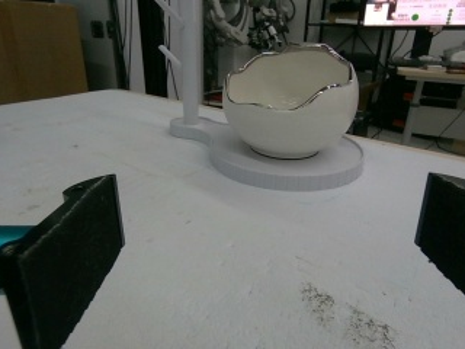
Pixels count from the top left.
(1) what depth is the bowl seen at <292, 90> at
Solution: The bowl seen at <292, 90> sits 34 centimetres from the camera.
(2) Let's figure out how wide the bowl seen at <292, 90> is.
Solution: The bowl seen at <292, 90> is approximately 12 centimetres in width.
